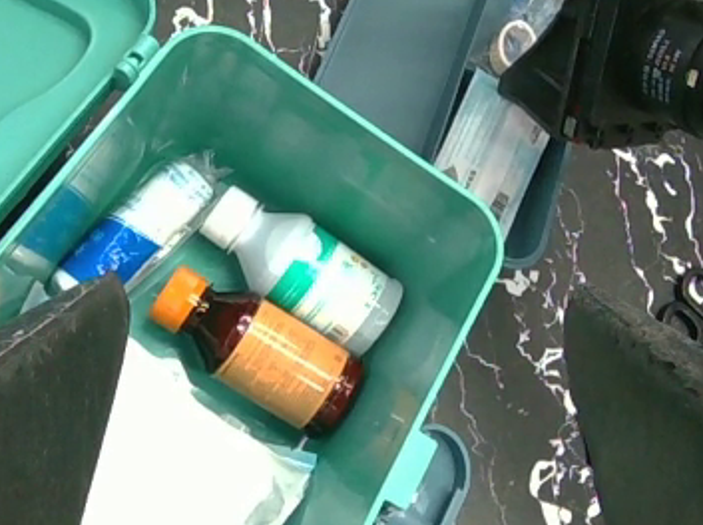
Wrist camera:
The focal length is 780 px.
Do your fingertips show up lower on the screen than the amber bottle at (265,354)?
No.
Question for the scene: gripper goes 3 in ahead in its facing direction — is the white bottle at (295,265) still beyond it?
yes
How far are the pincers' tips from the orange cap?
8.6 in in a straight line.
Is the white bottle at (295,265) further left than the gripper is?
yes
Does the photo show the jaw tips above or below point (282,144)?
In the photo, the jaw tips are below point (282,144).
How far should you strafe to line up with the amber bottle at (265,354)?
1.4 in left or so.
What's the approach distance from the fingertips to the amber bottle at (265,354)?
Roughly 3.6 in.
